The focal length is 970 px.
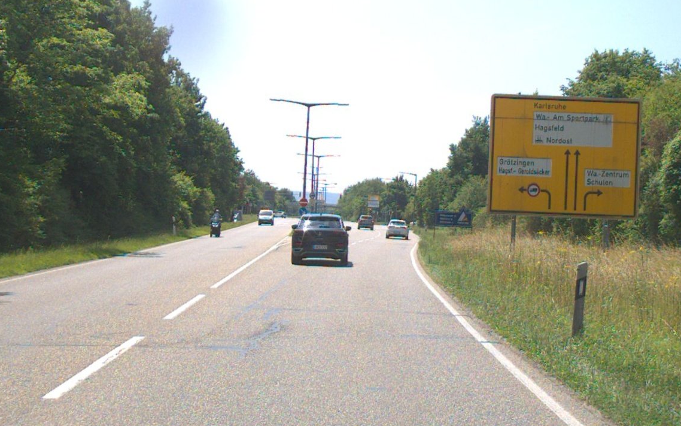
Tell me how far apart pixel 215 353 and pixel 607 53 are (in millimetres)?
69154

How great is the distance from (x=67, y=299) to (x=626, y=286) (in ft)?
31.0

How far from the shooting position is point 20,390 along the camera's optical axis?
8212 millimetres

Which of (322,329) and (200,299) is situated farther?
(200,299)

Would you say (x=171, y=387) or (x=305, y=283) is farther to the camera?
(x=305, y=283)

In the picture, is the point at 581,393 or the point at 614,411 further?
the point at 581,393

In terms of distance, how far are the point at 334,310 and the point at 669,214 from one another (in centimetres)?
3183

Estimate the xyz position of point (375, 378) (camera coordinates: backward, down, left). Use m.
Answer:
(-9.13, 1.49, -0.33)

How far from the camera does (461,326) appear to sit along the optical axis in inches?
550

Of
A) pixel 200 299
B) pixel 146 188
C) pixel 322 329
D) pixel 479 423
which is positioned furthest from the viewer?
pixel 146 188

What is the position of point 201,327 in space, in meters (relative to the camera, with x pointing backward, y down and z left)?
(-12.94, 1.46, 1.85)

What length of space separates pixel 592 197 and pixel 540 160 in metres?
1.71

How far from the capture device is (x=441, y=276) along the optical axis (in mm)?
25014

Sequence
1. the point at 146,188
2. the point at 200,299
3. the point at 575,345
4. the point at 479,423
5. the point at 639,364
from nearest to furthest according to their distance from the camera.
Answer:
the point at 479,423 → the point at 639,364 → the point at 575,345 → the point at 200,299 → the point at 146,188

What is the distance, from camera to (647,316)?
14.7 metres

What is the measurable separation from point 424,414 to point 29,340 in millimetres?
5784

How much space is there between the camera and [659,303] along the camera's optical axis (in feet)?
52.5

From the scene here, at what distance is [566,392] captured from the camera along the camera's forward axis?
853 centimetres

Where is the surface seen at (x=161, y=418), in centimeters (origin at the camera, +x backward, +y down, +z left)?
(-733, 148, 135)

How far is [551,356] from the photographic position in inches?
406

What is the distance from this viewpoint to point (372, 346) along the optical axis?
11.5 meters

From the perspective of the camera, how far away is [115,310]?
15131 mm

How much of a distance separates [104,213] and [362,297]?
36475 mm
